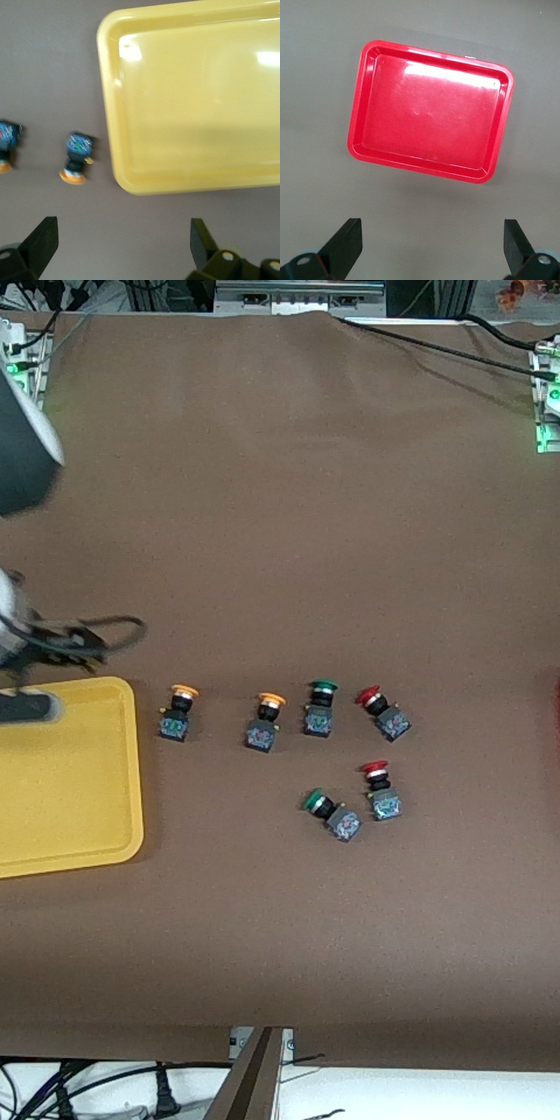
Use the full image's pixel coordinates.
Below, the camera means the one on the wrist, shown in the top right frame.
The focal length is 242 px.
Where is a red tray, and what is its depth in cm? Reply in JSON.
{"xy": [355, 149], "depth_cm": 52.8}
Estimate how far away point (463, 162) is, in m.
0.559
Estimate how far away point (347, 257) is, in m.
0.129
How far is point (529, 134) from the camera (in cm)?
55.3
